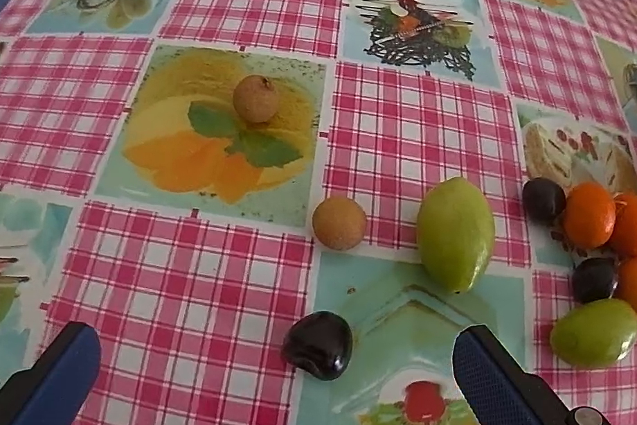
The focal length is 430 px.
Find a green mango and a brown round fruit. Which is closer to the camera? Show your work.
Green mango: pixel (598, 333), depth ≈ 15.2 cm
Brown round fruit: pixel (336, 220), depth ≈ 18.7 cm
Comparison: 15.2 < 18.7
Closer: green mango
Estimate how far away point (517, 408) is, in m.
0.069
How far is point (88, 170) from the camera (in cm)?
21.8
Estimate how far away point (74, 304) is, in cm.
18.4
